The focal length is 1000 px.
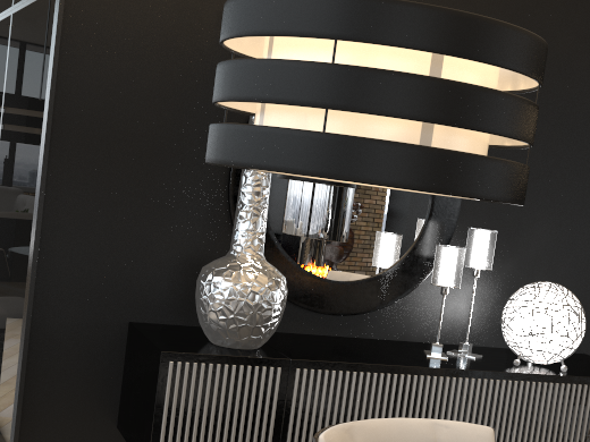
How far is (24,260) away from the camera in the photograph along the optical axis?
3858mm

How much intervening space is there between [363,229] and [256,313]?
86 centimetres

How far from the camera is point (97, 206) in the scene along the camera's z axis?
12.9 feet

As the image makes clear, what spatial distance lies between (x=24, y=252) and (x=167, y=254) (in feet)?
1.81

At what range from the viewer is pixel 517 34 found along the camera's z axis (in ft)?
4.88

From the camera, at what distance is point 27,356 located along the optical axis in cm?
389

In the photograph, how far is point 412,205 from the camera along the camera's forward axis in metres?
4.39

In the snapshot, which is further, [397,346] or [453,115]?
[397,346]

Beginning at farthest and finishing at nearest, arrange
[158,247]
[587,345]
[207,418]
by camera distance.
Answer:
[587,345], [158,247], [207,418]

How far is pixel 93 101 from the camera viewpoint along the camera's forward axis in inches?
154

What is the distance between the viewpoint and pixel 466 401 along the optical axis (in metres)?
3.90

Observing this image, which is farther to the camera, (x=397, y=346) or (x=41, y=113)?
(x=397, y=346)

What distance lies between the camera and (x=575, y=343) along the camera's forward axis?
4114mm

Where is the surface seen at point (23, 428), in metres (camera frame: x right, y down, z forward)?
(-1.06, 0.81, 3.91)

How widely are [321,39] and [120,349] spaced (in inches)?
107

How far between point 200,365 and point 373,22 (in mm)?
2281

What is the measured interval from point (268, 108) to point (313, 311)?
2729mm

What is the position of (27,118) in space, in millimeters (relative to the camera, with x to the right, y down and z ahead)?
(-996, -380, 3823)

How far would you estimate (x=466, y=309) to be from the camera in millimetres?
4551

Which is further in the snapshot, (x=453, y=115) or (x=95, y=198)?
(x=95, y=198)

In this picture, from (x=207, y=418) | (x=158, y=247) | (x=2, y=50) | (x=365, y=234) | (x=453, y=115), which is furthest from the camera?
(x=365, y=234)

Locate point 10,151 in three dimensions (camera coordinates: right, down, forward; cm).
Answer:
(-106, -26, 381)

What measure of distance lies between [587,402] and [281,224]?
58.2 inches
